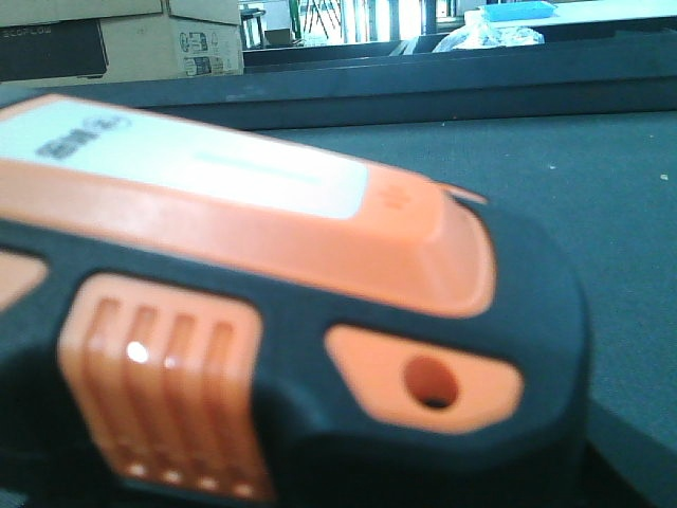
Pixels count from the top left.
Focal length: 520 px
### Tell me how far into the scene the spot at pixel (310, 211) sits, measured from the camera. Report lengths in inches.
2.8 in

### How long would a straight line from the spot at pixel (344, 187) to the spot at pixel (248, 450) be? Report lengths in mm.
38 mm

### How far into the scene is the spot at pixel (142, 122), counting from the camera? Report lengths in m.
0.088 m

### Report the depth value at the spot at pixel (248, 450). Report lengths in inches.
2.4 in

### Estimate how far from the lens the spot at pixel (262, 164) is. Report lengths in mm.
81 mm

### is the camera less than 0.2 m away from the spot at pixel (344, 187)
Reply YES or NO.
YES

